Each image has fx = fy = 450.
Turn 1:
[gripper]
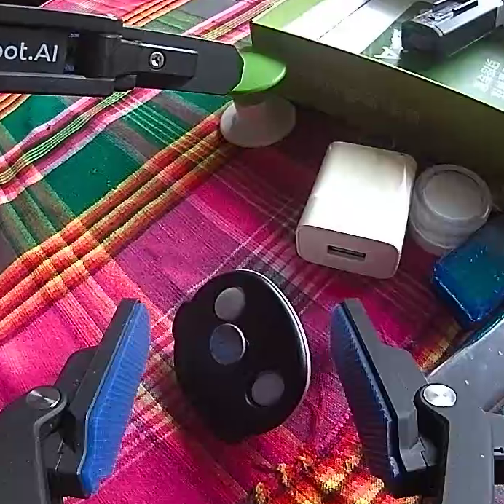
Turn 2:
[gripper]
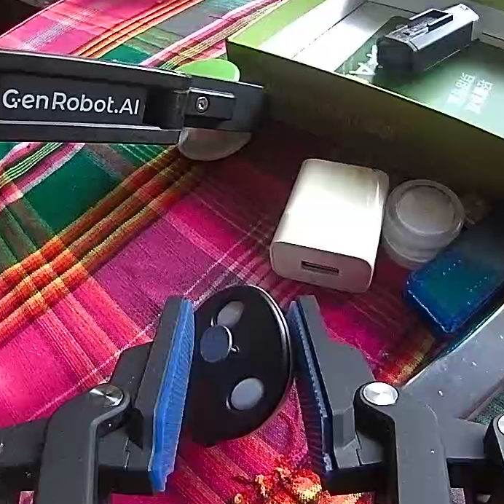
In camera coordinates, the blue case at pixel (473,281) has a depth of 124 millimetres.
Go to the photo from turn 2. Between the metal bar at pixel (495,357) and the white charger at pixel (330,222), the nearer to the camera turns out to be the metal bar.
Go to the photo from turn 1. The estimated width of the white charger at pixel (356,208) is 32 millimetres.
